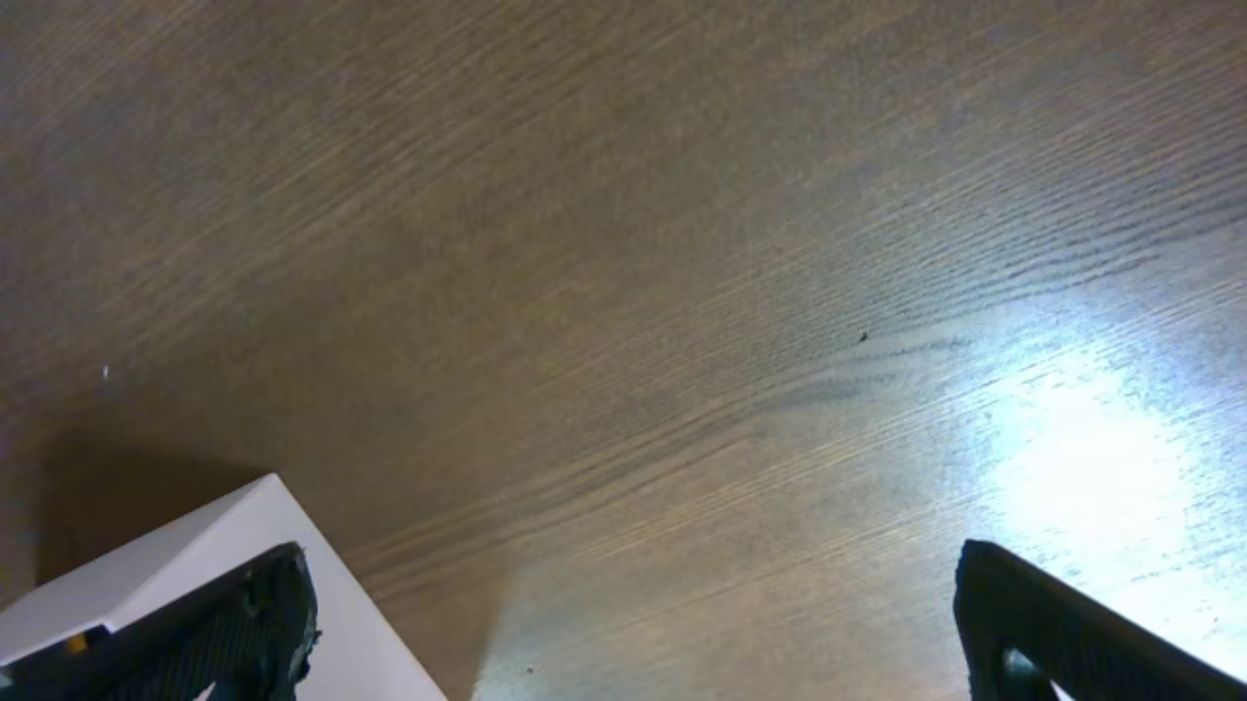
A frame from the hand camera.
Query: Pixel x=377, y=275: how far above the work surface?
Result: about 0 mm
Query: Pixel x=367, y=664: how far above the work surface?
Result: about 24 mm
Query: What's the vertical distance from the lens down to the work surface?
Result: about 267 mm
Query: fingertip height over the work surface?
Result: about 190 mm
